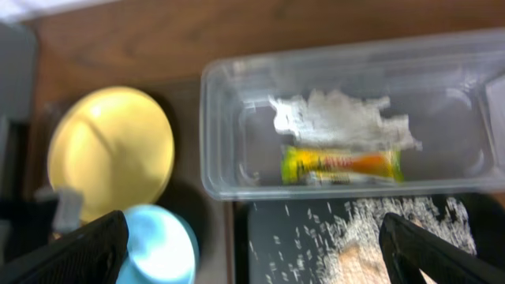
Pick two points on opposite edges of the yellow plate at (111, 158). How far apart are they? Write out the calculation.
Real span: about 18.3 cm
Edges: (48, 170), (171, 131)
Span in the image = sqrt((171 - 48)^2 + (170 - 131)^2) = 129 px
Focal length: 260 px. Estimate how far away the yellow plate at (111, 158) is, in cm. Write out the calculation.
Distance from the camera = focal length * real span / span in the image = 260 * 18.3 / 129 = 36.9 cm
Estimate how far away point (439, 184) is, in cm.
21.6
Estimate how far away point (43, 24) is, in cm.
44.0
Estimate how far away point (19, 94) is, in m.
0.393
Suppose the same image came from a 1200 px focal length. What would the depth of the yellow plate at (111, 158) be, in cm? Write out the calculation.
Distance from the camera = focal length * real span / span in the image = 1200 * 18.3 / 129 = 170.2 cm
